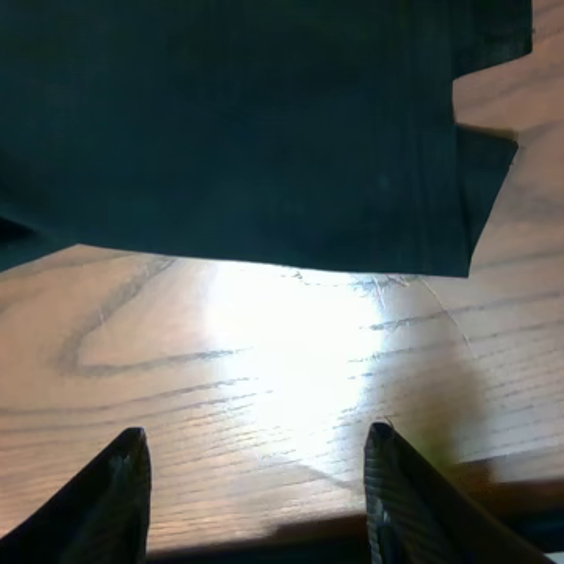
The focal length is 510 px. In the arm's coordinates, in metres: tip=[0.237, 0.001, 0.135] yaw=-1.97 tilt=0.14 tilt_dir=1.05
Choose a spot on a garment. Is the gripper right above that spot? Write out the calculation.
Garment: pixel (204, 127)
Going straight down, the gripper lands at: (302, 227)
Gap right in the image ≈ -0.044 m
Gap up in the image ≈ 0.042 m
Image right, in the arm's axes = (cos(yaw), sin(yaw)) = (cos(-1.97), sin(-1.97)) = (-0.389, -0.921)
Image up, in the arm's axes = (-sin(yaw), cos(yaw)) = (0.921, -0.389)
Move = gap right × image right + gap up × image up = -0.044 × (-0.389, -0.921) + 0.042 × (0.921, -0.389) = (0.056, 0.024) m
Goal = tip + move = (0.237, 0.001) + (0.056, 0.024) = (0.293, 0.025) m
Length of the move = √(0.056² + 0.024²) = 0.061 m
Lined up (within 0.02 m)? 0.061 ≥ 0.02, so no
